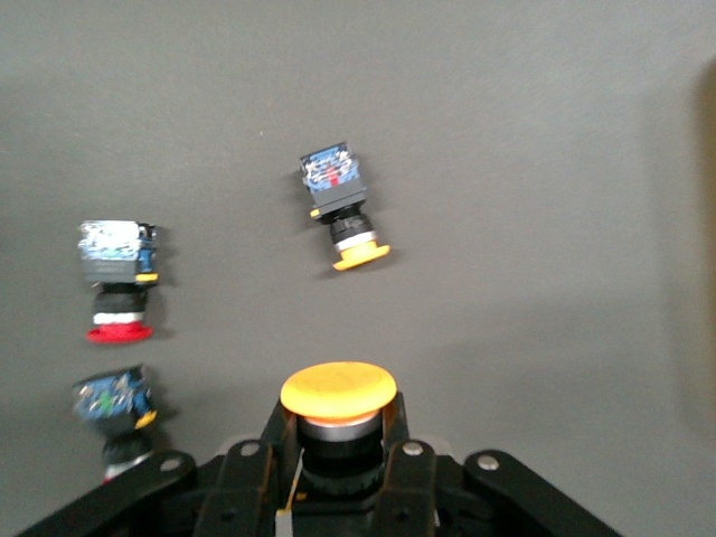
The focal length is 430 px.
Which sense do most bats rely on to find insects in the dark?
They rely on hearing, listening for the echoes of their own high-pitched calls.
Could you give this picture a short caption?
A robot gripper holds one push-button switch above a plain grey surface where others lie scattered.
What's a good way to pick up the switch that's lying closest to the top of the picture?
Grip it gently across the sides of its body, keeping pressure off the button cap so it doesn't get pressed.
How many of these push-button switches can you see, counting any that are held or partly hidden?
There are four push-button switches in view.
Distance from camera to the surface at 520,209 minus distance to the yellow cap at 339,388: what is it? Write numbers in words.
seventeen centimetres
